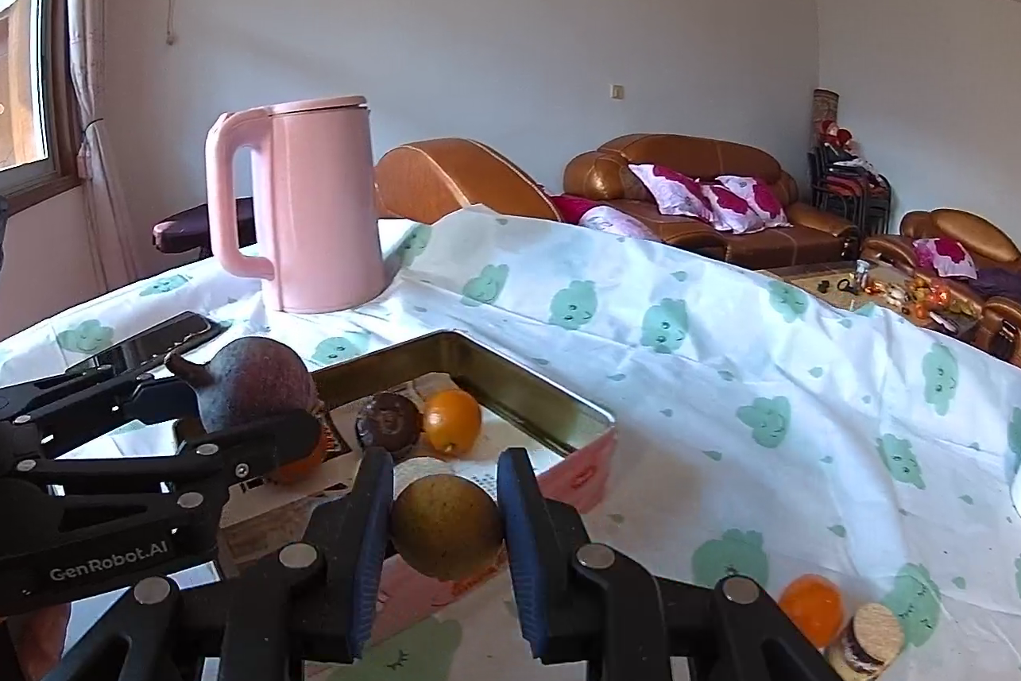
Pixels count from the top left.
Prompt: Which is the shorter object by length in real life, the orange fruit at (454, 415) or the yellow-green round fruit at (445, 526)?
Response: yellow-green round fruit

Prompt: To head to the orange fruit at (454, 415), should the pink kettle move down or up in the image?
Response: down

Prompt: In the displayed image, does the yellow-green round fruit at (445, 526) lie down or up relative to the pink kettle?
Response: down

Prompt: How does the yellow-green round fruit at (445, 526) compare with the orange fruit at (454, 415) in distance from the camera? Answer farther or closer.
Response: closer

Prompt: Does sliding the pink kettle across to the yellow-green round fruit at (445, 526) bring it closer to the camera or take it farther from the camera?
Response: closer

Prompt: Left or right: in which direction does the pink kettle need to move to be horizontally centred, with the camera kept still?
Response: right

